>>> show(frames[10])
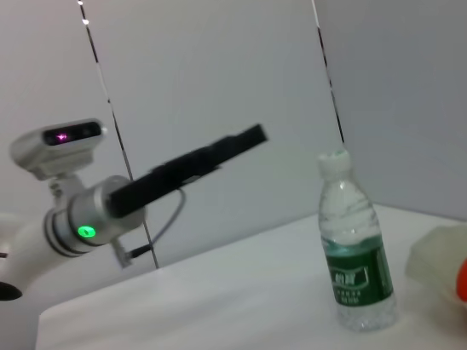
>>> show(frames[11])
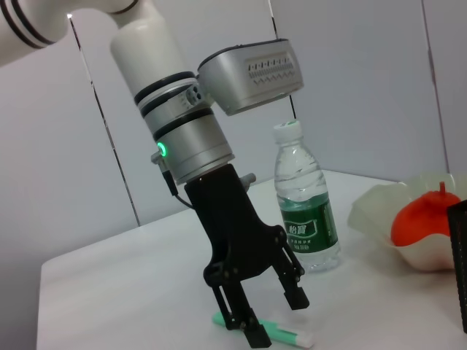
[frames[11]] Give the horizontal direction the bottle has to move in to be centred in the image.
Left
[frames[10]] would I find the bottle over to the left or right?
Right
